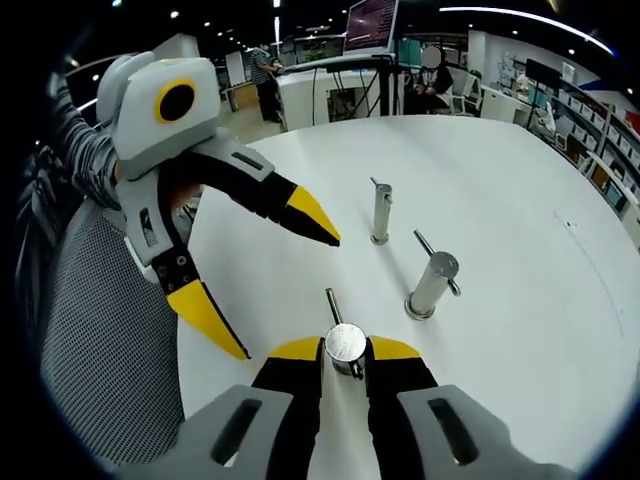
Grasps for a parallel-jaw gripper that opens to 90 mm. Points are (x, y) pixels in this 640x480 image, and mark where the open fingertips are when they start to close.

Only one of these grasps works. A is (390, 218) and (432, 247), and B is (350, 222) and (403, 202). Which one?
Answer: B

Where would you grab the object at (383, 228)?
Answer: [[368, 225], [398, 208]]

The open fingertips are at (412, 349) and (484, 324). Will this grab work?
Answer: No

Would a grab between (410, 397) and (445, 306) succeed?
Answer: No

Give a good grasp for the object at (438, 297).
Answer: [[395, 301], [463, 279]]

